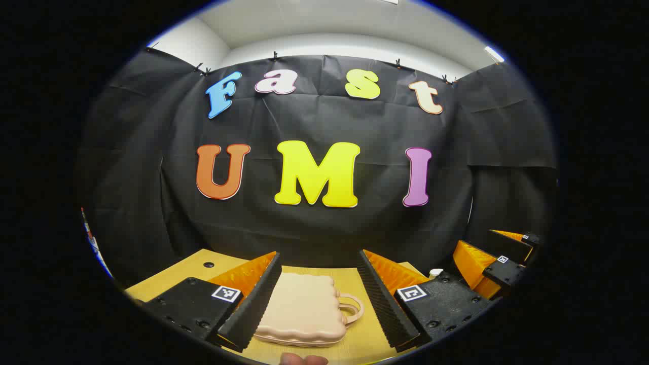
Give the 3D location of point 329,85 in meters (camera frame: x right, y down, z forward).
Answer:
(0.028, -0.545, 0.650)

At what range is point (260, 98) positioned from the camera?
634mm

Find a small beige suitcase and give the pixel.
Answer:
(304,308)

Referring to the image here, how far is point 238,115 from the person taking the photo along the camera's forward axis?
629 mm

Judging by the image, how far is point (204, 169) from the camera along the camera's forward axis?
2.021 ft

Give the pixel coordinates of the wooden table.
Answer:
(167,277)

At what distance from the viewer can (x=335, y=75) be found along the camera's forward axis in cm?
65.3

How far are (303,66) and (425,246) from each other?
1.28 metres

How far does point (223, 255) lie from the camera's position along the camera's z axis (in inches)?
22.73

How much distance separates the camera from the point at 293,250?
637 mm

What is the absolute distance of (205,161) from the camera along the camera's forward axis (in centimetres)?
61.7

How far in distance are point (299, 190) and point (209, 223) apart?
0.50m

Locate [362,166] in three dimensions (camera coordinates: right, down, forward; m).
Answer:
(0.159, -0.083, 0.651)

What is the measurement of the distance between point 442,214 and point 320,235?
648mm

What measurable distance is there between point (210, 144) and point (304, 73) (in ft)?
2.07

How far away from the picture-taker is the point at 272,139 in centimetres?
63.6
